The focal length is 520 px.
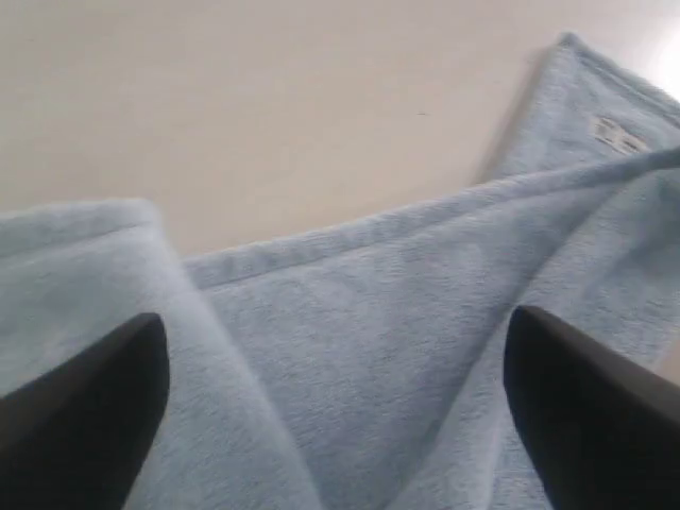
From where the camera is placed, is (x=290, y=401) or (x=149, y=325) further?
(x=290, y=401)

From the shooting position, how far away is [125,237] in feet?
0.90

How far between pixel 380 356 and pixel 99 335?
5.59 inches

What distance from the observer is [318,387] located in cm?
27.0

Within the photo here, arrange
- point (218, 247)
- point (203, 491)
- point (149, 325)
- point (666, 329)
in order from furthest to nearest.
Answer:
point (666, 329), point (218, 247), point (203, 491), point (149, 325)

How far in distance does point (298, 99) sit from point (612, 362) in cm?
28.1

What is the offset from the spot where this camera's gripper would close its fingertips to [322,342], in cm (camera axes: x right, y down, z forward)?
(-1.0, 2.8, 16.0)

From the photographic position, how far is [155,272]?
0.27m

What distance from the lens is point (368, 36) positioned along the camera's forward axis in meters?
0.38

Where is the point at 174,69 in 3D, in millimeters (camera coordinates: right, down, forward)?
(-101, -100, 325)

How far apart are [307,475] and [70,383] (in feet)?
0.64

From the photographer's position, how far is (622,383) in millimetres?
83

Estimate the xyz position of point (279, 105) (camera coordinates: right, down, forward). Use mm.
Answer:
(-37, -80, 334)

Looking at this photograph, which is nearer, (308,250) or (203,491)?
(203,491)

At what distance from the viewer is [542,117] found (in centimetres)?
38.9

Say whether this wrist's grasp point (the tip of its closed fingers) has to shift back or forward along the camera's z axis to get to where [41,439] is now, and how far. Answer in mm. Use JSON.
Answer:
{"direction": "back", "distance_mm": 49}

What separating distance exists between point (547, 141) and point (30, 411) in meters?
0.37

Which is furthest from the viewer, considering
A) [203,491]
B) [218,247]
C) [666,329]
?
[666,329]

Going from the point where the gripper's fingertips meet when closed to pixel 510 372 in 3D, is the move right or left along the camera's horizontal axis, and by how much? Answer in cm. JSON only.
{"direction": "right", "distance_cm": 3.7}

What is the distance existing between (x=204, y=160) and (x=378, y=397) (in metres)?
0.16

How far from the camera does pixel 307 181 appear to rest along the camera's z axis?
0.32 metres

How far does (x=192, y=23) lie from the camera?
344 millimetres

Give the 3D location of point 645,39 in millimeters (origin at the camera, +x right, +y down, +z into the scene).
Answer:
(268, -167, 461)

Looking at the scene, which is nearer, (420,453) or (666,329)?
(420,453)

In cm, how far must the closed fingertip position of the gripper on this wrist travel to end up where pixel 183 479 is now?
16.0

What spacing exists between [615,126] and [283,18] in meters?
0.26

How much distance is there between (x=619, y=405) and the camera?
79mm
